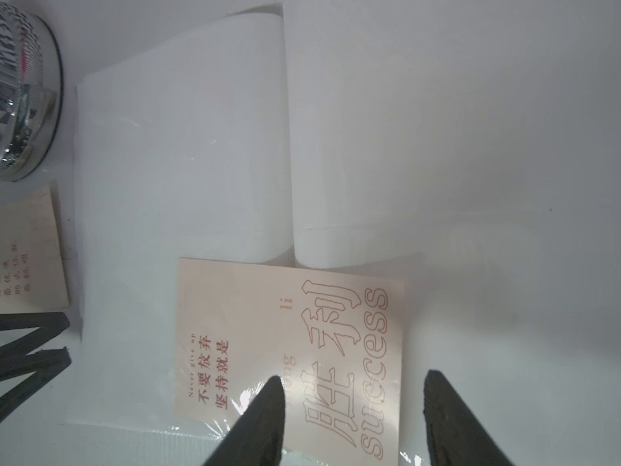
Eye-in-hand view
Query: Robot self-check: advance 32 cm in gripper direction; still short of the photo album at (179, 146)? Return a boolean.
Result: false
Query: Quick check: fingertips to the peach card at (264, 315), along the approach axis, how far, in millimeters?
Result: 70 mm
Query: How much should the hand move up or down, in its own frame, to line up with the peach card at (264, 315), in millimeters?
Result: 36 mm down
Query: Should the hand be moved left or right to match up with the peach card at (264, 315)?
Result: left
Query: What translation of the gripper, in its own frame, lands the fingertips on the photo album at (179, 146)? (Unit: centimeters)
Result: 11.4 cm to the left, then 4.8 cm up, then 14.3 cm forward
